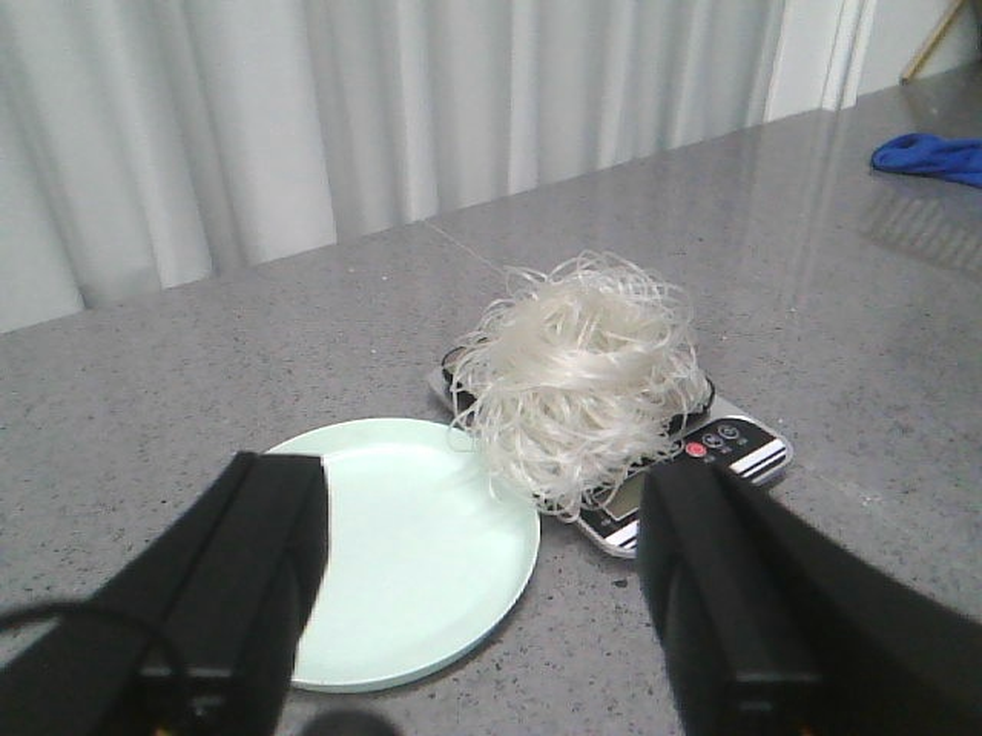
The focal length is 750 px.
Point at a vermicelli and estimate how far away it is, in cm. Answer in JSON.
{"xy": [583, 370], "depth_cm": 40.1}
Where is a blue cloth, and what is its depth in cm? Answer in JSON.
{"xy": [929, 154], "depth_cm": 88.0}
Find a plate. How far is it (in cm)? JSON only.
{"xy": [401, 569], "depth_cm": 39.4}
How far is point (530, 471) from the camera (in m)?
0.400
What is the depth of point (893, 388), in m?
0.533
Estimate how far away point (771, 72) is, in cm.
104.9
